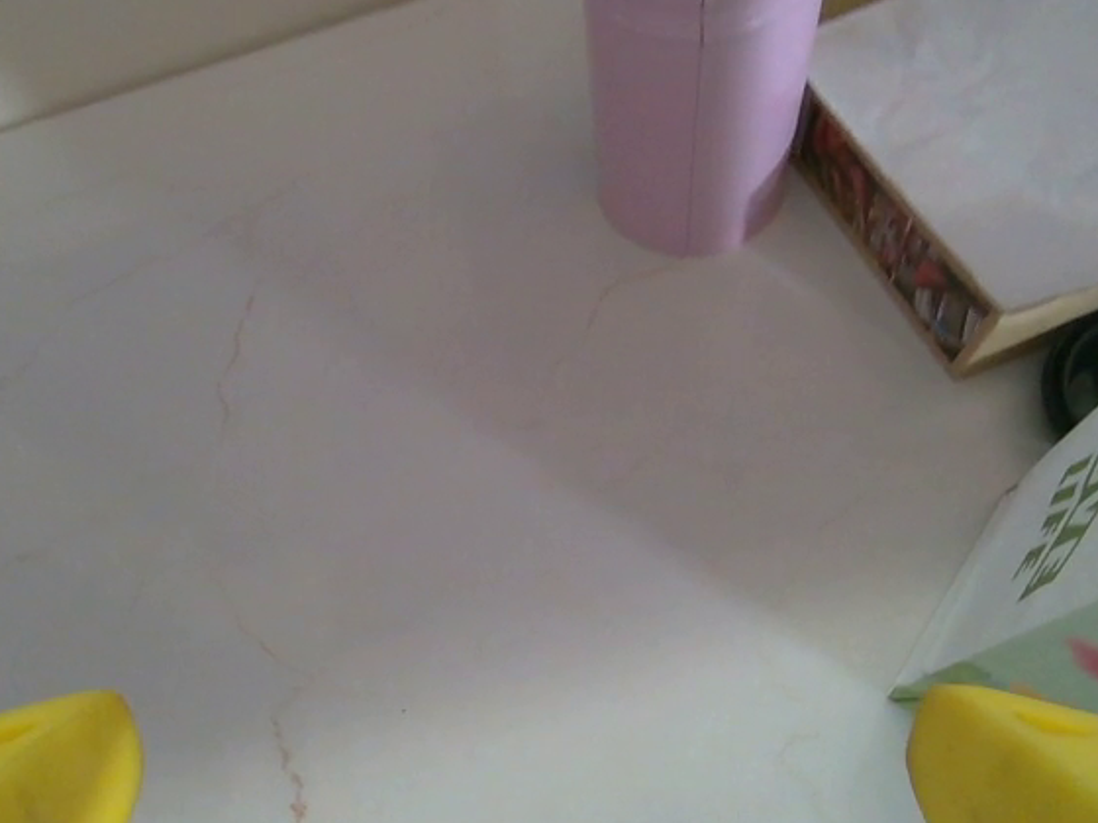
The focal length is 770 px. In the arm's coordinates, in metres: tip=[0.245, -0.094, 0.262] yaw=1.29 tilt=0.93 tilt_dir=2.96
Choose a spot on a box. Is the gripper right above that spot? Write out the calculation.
Box: pixel (967, 134)
Spot straight below the gripper: (605, 805)
Error right in the picture ≈ 0.200 m
Error up in the picture ≈ 0.301 m
Picture right, in the arm's axes = (cos(yaw), sin(yaw)) = (cos(1.29), sin(1.29)) = (0.277, 0.961)
Picture up, in the arm's axes = (-sin(yaw), cos(yaw)) = (-0.961, 0.277)
Move = error right * picture right + error up * picture up = 0.200 * (0.277, 0.961) + 0.301 * (-0.961, 0.277) = (-0.234, 0.276) m
Target = tip + move = (0.245, -0.094) + (-0.234, 0.276) = (0.011, 0.182) m
Length of the move = sqrt((-0.234)^2 + 0.276^2) = 0.362 m
Lined up (within 0.02 m)? 0.362 >= 0.02, so no
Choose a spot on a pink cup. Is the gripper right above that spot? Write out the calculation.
Pink cup: pixel (697, 71)
Spot straight below the gripper: (605, 805)
Error right in the picture ≈ 0.059 m
Error up in the picture ≈ 0.269 m
Picture right, in the arm's axes = (cos(yaw), sin(yaw)) = (cos(1.29), sin(1.29)) = (0.277, 0.961)
Picture up, in the arm's axes = (-sin(yaw), cos(yaw)) = (-0.961, 0.277)
Move = error right * picture right + error up * picture up = 0.059 * (0.277, 0.961) + 0.269 * (-0.961, 0.277) = (-0.242, 0.131) m
Target = tip + move = (0.245, -0.094) + (-0.242, 0.131) = (0.003, 0.037) m
Length of the move = sqrt((-0.242)^2 + 0.131^2) = 0.275 m
Lined up (within 0.02 m)? 0.275 >= 0.02, so no
